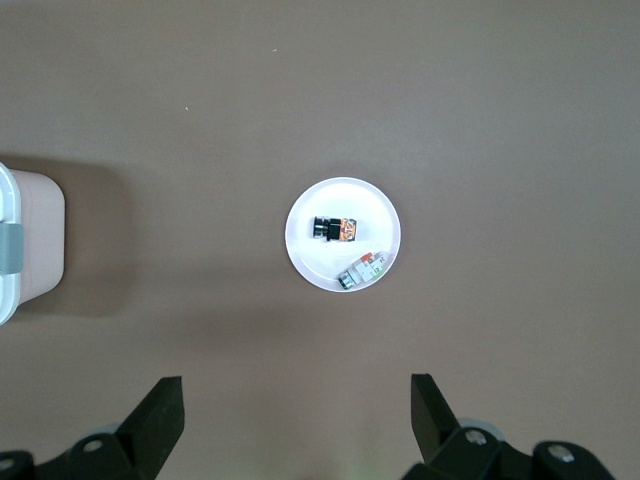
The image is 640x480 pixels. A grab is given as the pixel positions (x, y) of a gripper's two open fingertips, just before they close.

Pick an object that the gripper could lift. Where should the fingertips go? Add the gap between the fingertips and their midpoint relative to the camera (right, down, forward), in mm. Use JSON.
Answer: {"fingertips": [[333, 244], [335, 212]], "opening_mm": 52, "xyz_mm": [20, -21, 629]}

